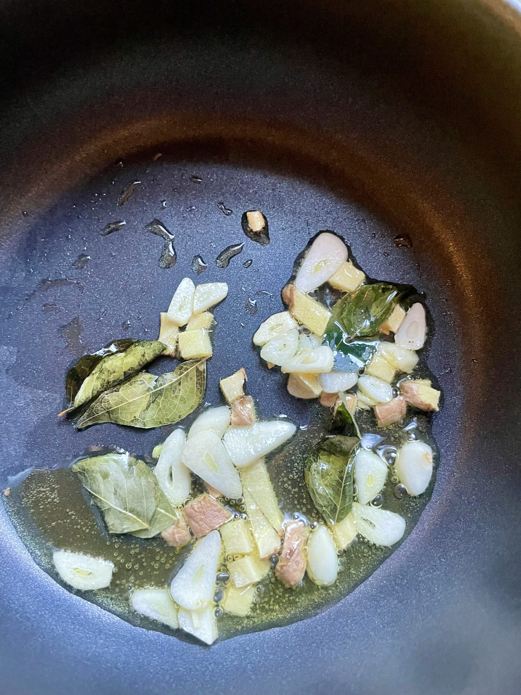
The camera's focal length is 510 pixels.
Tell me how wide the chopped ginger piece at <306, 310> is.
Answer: 7 mm
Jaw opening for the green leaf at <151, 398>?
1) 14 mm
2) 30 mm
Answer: 1
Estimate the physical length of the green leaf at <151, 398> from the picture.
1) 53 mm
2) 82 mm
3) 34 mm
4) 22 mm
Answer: 3
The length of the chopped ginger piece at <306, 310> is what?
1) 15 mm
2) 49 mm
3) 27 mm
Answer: 1
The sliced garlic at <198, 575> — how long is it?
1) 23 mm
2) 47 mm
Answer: 1
